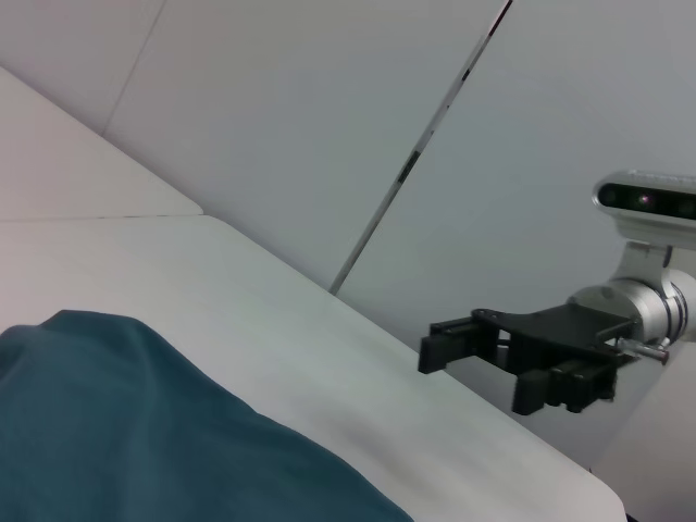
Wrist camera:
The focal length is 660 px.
Depth of the surface at <177, 392> from the viewer? No need to be exact. -> About 41 centimetres.
I'd like to know the distance between the surface at <202, 96> and the surface at <451, 243>. No need to be exact. -> 37 centimetres or so.
Give me the depth of the surface at <377, 34>. No need to be exact. -> I'd estimate 78 centimetres.
Depth estimate for the surface at <482, 200>, please. No need to be exact. -> 78 centimetres from the camera.
is the surface at <451, 243> further away than 100 centimetres from cam -> nope
How far from the camera would you say the surface at <525, 165> is? No need to be exact. -> The depth is 77 centimetres.
Estimate the distance from the camera to the surface at <48, 116>. No need to be exact. -> It's about 84 centimetres away.
